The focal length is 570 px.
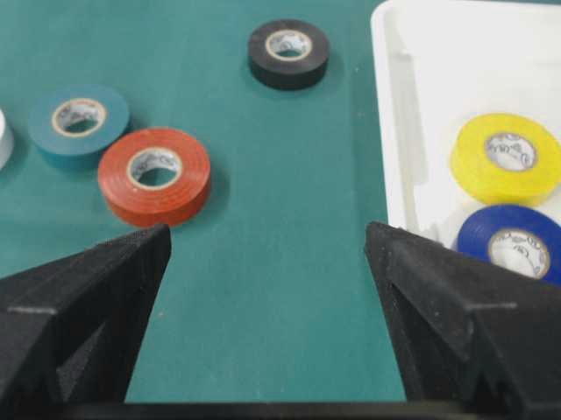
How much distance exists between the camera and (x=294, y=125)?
0.425m

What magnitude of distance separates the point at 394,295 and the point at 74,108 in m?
0.343

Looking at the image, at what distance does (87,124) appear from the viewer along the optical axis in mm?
419

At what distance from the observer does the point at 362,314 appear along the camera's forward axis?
341mm

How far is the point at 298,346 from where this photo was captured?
32.8cm

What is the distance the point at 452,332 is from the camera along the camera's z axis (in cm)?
9.4

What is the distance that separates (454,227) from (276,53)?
20.4cm

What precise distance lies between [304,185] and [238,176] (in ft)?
0.152

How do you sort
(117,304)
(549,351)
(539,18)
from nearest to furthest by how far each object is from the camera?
(549,351) → (117,304) → (539,18)

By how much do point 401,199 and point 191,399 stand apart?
0.166 metres

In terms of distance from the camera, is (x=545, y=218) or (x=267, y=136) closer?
(x=545, y=218)

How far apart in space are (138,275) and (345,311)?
22.7 centimetres

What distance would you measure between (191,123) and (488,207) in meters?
0.217

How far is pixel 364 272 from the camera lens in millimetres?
357

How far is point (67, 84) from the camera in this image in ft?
1.444

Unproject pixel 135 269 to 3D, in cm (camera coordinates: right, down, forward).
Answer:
(-3.2, 1.1, 12.9)

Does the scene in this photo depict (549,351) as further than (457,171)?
No

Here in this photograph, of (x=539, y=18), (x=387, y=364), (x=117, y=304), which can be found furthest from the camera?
(x=539, y=18)

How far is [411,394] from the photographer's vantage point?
120 millimetres

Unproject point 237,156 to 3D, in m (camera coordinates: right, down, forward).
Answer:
(-0.029, -0.045, 0.406)

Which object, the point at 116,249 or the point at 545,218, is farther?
the point at 545,218

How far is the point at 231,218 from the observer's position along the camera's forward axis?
377 mm

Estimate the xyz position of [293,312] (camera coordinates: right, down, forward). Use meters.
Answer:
(0.009, 0.056, 0.340)
